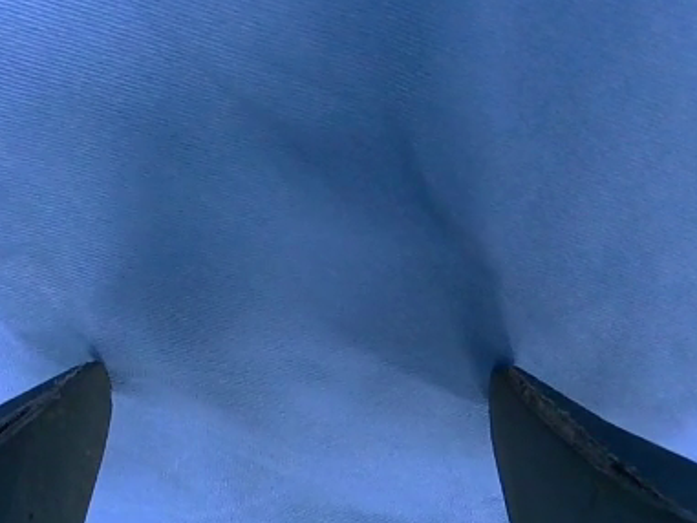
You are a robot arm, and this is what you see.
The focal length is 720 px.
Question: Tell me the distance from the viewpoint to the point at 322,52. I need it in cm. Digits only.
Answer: 11.5

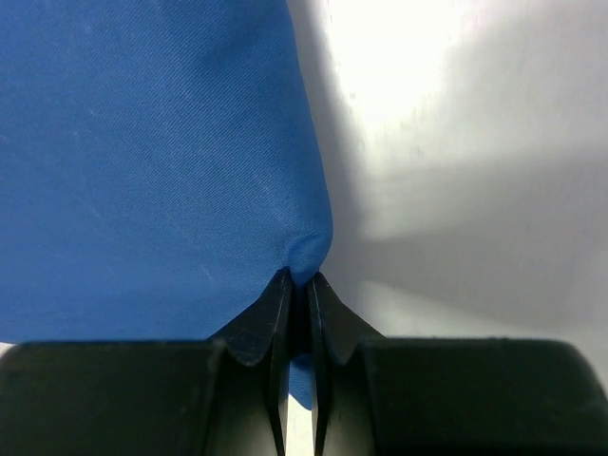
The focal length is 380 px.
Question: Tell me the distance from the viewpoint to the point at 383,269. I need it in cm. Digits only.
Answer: 14.7

